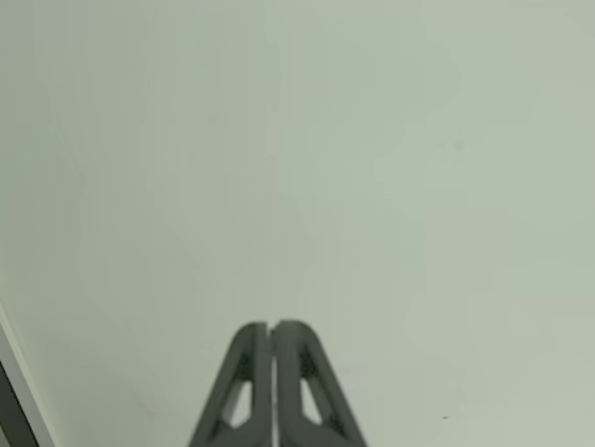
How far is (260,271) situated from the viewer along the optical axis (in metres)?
0.722

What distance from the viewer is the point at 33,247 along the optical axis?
722 mm

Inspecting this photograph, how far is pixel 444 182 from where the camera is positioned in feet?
2.202

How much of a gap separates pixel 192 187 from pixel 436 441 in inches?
17.81

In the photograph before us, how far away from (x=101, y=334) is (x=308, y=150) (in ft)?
1.132

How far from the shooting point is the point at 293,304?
0.737 m

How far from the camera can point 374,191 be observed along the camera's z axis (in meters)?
0.677

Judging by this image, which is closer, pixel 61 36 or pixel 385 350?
pixel 61 36

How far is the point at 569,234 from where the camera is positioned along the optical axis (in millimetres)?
691

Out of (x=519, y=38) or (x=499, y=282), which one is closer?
(x=519, y=38)

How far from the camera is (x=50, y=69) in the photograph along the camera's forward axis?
63.5cm

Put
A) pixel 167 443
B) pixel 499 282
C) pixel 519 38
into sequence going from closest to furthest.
pixel 519 38 → pixel 499 282 → pixel 167 443

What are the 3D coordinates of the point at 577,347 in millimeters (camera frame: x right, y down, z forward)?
(325, 145, 750)

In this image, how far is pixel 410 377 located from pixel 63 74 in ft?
1.699

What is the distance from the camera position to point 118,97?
645 millimetres

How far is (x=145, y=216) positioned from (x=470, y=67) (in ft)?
1.188

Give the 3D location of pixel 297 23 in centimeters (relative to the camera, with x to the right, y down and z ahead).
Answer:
(-0.1, -18.3, 61.1)

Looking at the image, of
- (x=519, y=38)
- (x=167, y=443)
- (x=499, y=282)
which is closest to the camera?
(x=519, y=38)

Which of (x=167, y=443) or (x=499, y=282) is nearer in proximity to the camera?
(x=499, y=282)

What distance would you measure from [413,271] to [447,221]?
6.8 centimetres

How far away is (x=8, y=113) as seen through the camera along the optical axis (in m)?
0.656

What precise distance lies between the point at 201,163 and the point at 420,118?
8.81 inches

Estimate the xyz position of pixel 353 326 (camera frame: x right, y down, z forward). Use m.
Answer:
(0.066, 0.121, 0.748)
